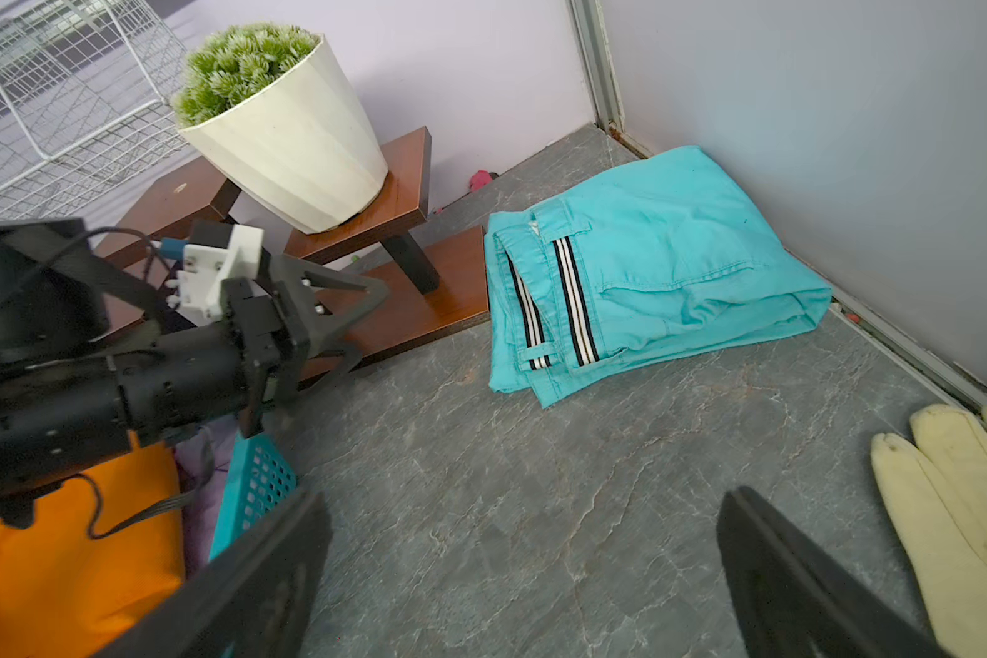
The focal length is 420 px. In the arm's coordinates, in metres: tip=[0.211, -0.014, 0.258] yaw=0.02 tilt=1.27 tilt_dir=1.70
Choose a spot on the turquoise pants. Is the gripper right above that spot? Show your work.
Turquoise pants: at (662, 260)
Going straight down, the gripper lands at: (653, 656)
Offset right in the image ≈ 0.074 m
Offset up in the image ≈ 0.273 m
Image right, in the arm's axes = (cos(yaw), sin(yaw)) = (cos(0.02), sin(0.02)) = (1.000, 0.020)
Image up, in the arm's axes = (-sin(yaw), cos(yaw)) = (-0.020, 1.000)
Move = offset right · image right + offset up · image up = 0.074 · (1.000, 0.020) + 0.273 · (-0.020, 1.000) = (0.069, 0.274) m
New position = tip + move = (0.211, -0.014) + (0.069, 0.274) = (0.280, 0.260) m
Length of the move = √(0.069² + 0.274²) = 0.283 m
Lined up (within 0.02 m)? 0.283 ≥ 0.02, so no
